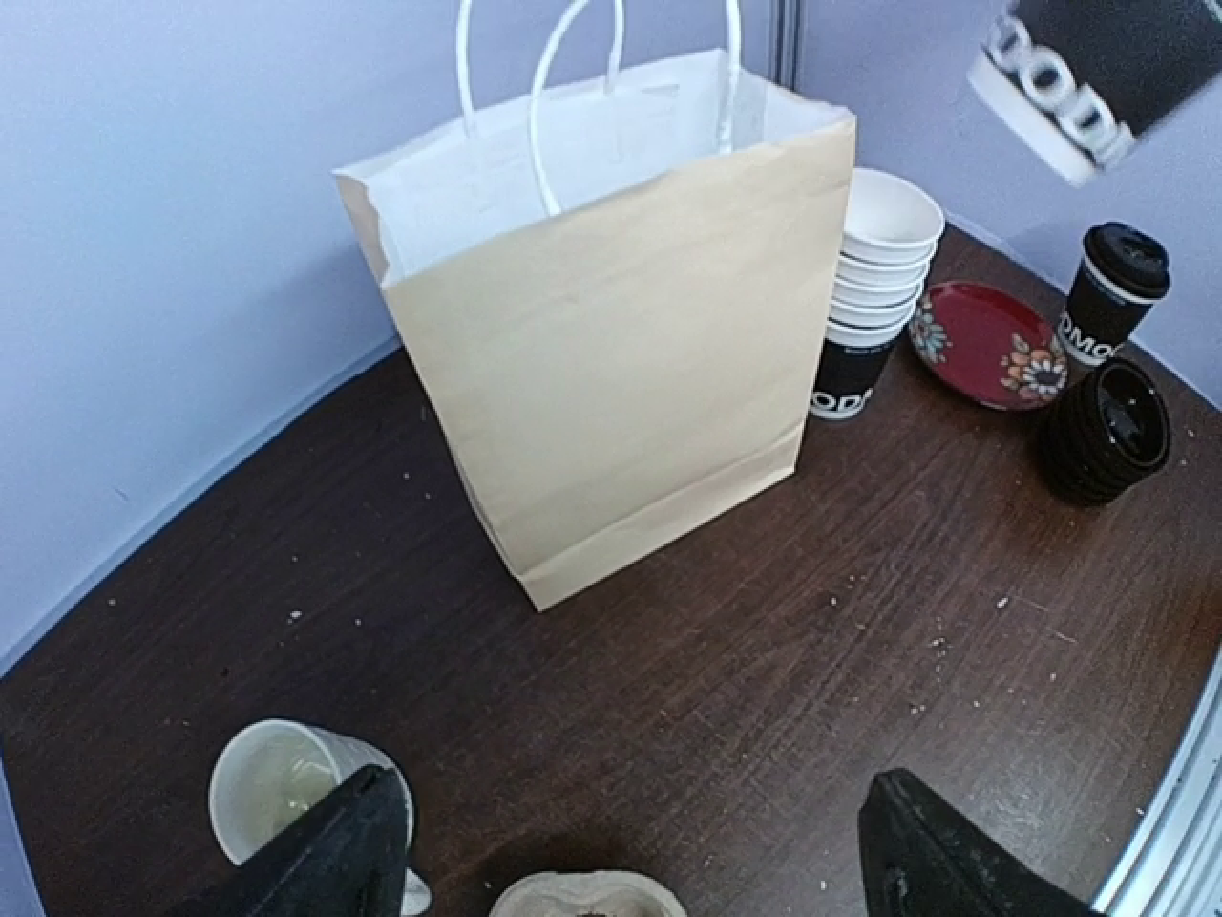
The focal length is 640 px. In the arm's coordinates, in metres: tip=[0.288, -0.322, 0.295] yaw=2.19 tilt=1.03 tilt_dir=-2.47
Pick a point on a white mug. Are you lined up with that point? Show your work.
White mug: at (277, 768)
Where the gripper would land if lowered straight down: (672, 851)
Error right in the image ≈ -0.233 m
Error up in the image ≈ 0.027 m
Image right, in the arm's axes = (cos(yaw), sin(yaw)) = (cos(2.19), sin(2.19)) = (-0.580, 0.814)
Image up, in the arm's axes = (-sin(yaw), cos(yaw)) = (-0.814, -0.580)
Move = error right · image right + error up · image up = -0.233 · (-0.580, 0.814) + 0.027 · (-0.814, -0.580) = (0.113, -0.205) m
Goal = tip + move = (0.288, -0.322) + (0.113, -0.205) = (0.401, -0.527) m
Distance to move = √(0.113² + (-0.205)²) = 0.234 m
Lined up (within 0.02 m)? 0.234 ≥ 0.02, so no
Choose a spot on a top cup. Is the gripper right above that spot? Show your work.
Top cup: at (892, 224)
Where the gripper would land if lowered straight down: (672, 851)
Error right in the image ≈ 0.153 m
Error up in the image ≈ 0.327 m
Image right, in the arm's axes = (cos(yaw), sin(yaw)) = (cos(2.19), sin(2.19)) = (-0.580, 0.814)
Image up, in the arm's axes = (-sin(yaw), cos(yaw)) = (-0.814, -0.580)
Move = error right · image right + error up · image up = 0.153 · (-0.580, 0.814) + 0.327 · (-0.814, -0.580) = (-0.355, -0.065) m
Goal = tip + move = (0.288, -0.322) + (-0.355, -0.065) = (-0.067, -0.387) m
Distance to move = √((-0.355)² + (-0.065)²) = 0.361 m
Lined up (within 0.02 m)? 0.361 ≥ 0.02, so no
